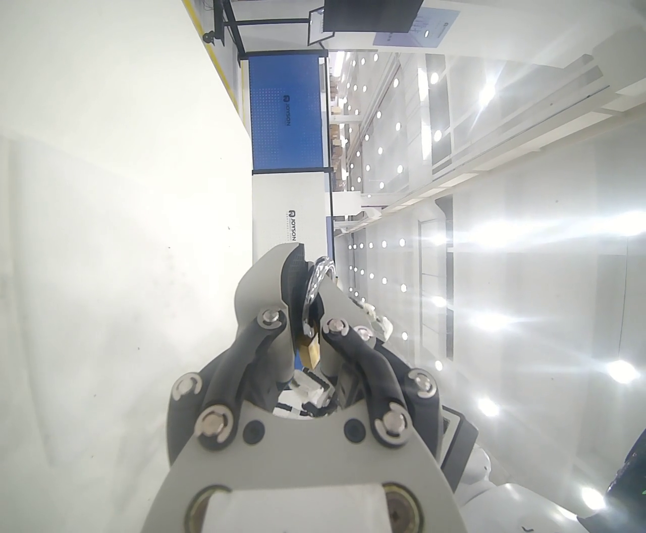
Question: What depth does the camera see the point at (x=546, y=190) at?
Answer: 253.7 centimetres.

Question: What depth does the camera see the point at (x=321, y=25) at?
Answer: 215.9 centimetres.

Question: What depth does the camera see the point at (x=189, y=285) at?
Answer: 32.2 centimetres.

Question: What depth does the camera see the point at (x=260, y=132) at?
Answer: 304.6 centimetres.

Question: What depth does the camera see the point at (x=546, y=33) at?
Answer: 192.8 centimetres.

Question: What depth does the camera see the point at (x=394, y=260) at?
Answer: 592.3 centimetres.

